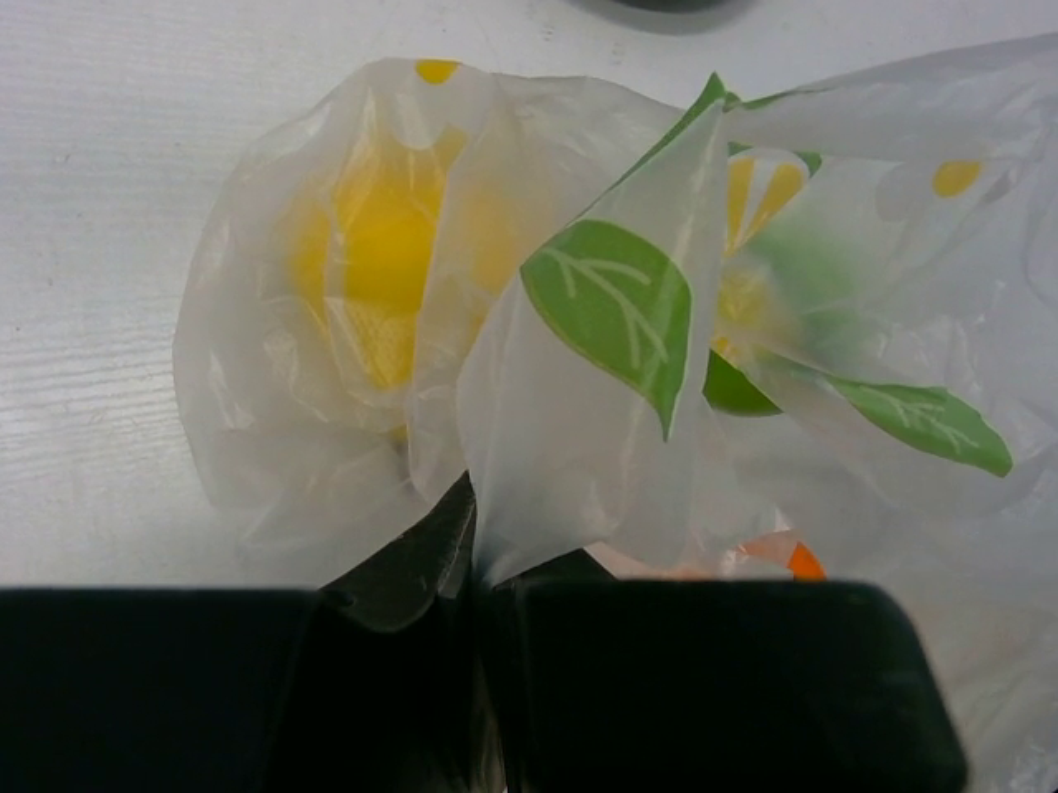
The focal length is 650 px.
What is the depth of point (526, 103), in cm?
24.1
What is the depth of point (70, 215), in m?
0.21
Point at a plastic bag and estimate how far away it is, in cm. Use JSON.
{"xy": [366, 238], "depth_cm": 22.0}
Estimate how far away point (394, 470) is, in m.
0.22
